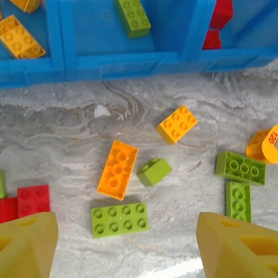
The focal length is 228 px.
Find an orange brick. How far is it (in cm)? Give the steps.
Pixel: (118, 169)
Opposite edges: (109, 195), (126, 144)
Apparent span = √((126 − 109)² + (195 − 144)²) = 54 px
Actual span ≈ 6.3 cm
Depth = focal length × actual span / apparent span = 228 × 6.3 / 54 = 26.6 cm
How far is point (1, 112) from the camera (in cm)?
27.0
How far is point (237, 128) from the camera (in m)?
0.34
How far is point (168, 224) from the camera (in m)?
0.28
